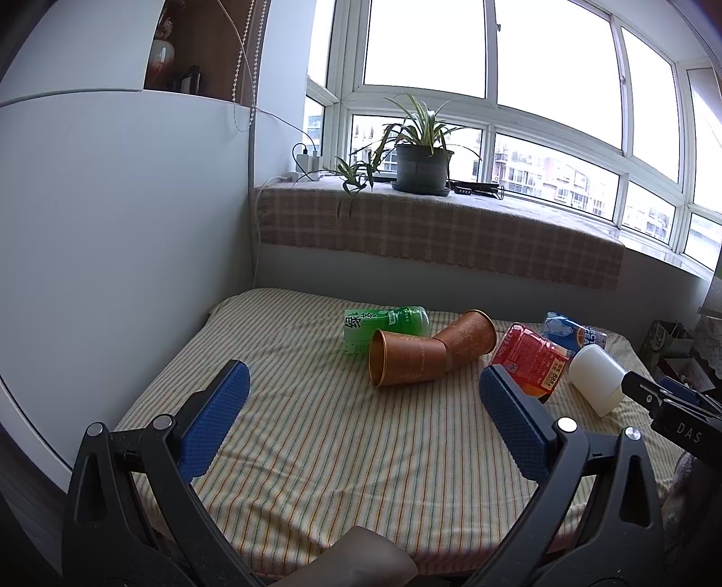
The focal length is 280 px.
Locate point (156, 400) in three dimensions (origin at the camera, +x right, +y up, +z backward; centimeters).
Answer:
(-25.8, -14.3, -25.6)

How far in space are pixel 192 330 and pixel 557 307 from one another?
80.2cm

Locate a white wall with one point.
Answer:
[113,248]

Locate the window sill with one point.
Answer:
[428, 230]

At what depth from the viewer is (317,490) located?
20.0 centimetres

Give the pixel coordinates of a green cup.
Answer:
[383,323]

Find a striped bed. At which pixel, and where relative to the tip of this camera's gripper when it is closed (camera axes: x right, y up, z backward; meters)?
[316, 452], offset (-0.045, -0.129, -0.107)

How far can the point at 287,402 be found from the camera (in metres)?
0.291

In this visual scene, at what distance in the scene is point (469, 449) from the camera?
24.2 cm

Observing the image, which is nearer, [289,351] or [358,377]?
[358,377]

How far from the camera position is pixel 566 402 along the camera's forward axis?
0.287 metres

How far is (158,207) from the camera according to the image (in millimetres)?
333

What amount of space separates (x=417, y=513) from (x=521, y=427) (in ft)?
0.617

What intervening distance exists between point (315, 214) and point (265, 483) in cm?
50.8

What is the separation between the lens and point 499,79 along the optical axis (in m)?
0.934

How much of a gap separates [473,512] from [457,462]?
0.198 ft

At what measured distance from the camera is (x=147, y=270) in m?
0.332

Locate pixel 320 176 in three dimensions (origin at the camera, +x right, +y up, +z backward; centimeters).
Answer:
(-12.5, 33.2, -78.9)

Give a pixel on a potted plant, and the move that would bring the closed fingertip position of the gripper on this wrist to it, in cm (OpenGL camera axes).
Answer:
(421, 167), offset (13.7, 30.8, -45.9)

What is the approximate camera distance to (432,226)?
546mm

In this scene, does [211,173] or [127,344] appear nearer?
[127,344]

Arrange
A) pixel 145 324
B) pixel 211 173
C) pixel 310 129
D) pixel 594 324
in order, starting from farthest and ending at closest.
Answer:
pixel 310 129, pixel 594 324, pixel 211 173, pixel 145 324
